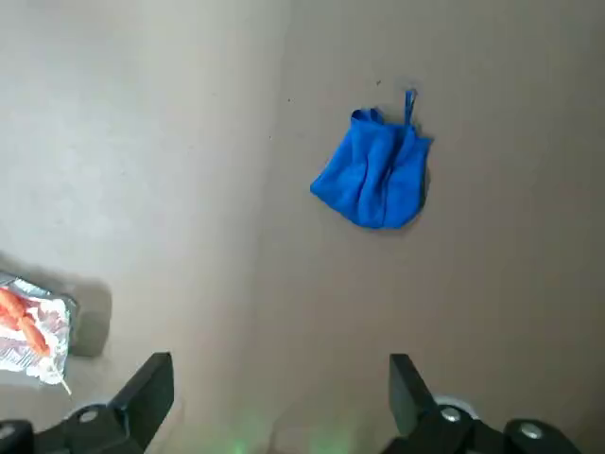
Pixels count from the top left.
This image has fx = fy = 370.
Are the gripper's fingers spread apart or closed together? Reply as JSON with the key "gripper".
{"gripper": "spread apart"}

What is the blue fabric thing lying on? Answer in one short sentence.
It is lying on a plain greyish-beige surface.

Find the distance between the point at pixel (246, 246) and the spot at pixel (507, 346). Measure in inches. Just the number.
17.8

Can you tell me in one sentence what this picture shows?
A blue cloth item and a shiny foil-like packet with an orange-red picture on it lie on a plain greyish-beige surface, with two black gripper fingers at the bottom edge.

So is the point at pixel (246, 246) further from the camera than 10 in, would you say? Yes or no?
Yes

